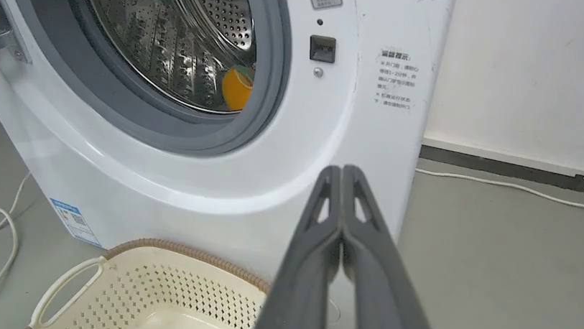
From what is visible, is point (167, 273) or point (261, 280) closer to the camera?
point (261, 280)

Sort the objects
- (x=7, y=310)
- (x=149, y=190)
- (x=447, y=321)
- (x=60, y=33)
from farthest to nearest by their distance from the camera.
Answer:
(x=7, y=310) > (x=447, y=321) > (x=149, y=190) > (x=60, y=33)

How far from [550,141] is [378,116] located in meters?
0.685

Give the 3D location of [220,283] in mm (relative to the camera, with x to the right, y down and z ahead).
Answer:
(-105, 178, 548)

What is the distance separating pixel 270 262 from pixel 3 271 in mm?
575

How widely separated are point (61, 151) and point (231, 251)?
28.9 cm

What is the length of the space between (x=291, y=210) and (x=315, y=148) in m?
0.088

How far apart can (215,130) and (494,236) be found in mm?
623

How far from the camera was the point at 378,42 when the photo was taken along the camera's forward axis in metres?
0.257

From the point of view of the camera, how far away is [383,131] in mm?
300

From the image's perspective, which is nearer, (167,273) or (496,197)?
(167,273)

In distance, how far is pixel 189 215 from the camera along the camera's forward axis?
51.0cm

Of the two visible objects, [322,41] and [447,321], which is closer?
[322,41]

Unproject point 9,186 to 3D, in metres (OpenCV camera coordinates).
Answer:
(-0.675, 0.052, 0.907)

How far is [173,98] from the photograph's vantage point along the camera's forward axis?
1.774ft

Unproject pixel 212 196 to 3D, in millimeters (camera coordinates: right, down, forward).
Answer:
(-105, 43, 490)

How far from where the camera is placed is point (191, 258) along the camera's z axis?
0.548m

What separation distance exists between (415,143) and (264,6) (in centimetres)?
17.2

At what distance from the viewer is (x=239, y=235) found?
0.488 metres

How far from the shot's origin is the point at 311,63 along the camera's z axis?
313 millimetres

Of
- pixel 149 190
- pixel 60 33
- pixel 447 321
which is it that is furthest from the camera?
pixel 447 321

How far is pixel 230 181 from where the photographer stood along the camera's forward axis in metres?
0.459

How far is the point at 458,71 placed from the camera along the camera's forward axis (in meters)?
0.746
